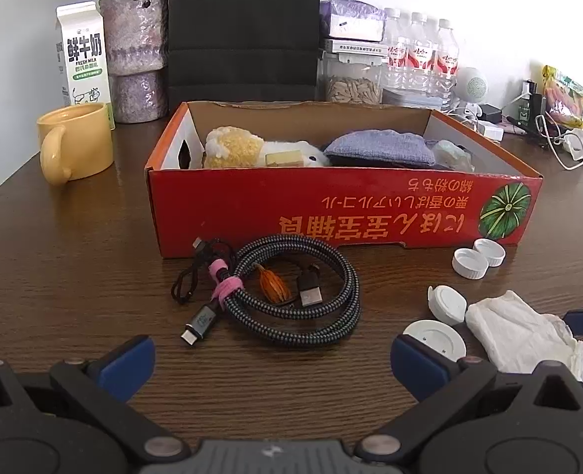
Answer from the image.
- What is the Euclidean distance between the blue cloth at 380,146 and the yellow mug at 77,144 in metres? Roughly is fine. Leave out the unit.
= 0.33
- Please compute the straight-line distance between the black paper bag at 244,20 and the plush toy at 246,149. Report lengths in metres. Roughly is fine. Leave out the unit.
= 0.36
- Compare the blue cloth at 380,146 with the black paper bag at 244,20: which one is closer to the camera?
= blue cloth
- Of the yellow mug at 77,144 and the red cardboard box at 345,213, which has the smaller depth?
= red cardboard box
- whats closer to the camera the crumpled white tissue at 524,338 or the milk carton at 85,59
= crumpled white tissue
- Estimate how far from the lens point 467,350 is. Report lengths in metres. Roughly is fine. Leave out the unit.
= 0.21
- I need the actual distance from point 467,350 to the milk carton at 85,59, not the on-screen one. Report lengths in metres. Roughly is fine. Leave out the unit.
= 0.63
